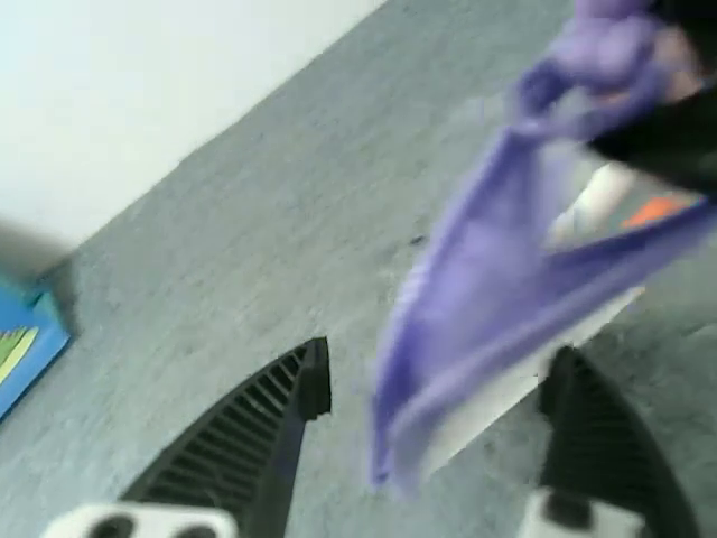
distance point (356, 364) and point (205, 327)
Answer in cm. 13.7 cm
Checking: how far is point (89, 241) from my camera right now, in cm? 50.4 cm
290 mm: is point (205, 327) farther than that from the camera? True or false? true
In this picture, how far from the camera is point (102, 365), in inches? 16.9 in
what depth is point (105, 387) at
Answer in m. 0.416 m
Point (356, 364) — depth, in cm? 33.0 cm
